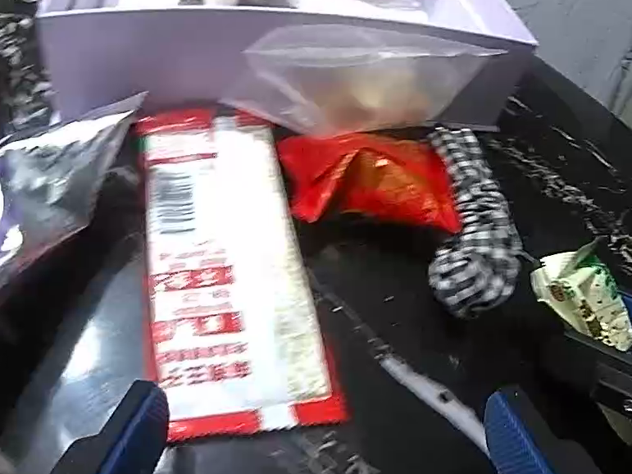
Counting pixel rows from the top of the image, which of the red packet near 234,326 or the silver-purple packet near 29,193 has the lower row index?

the silver-purple packet

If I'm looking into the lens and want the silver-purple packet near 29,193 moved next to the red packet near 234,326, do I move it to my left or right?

left

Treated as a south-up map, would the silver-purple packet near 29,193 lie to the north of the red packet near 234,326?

no

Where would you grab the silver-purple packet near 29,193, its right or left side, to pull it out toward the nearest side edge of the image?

left

